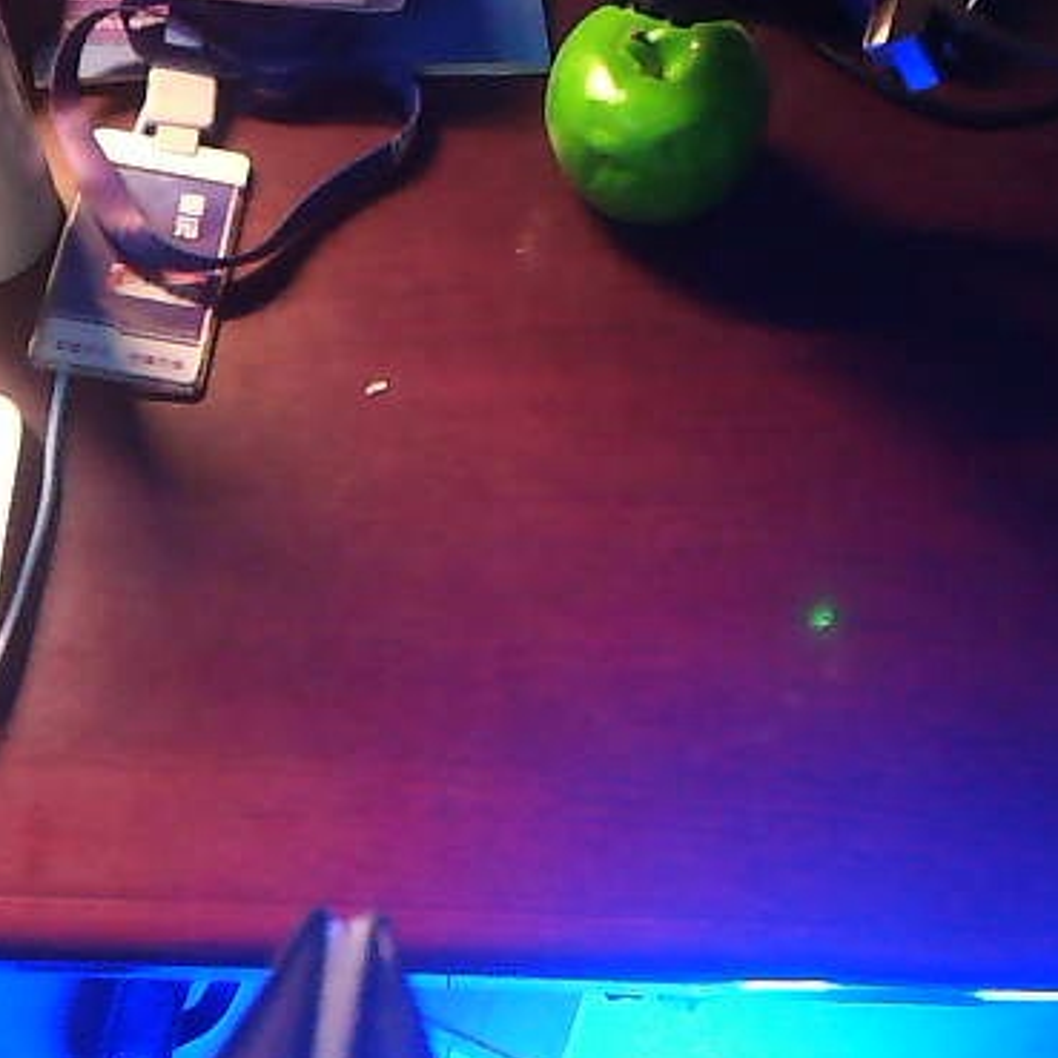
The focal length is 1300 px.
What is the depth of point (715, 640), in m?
0.437
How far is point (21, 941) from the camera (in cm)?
38.2
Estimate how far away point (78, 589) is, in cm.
42.6
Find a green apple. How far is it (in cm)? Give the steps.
Location: (655, 107)
Edges: (544, 103), (763, 132)
Size in the image = √((763 − 544)² + (132 − 103)²) = 221 px
True size ≈ 8.0 cm
Depth = focal length × true size / size in the image = 1300 × 8.0 / 221 = 47.1 cm
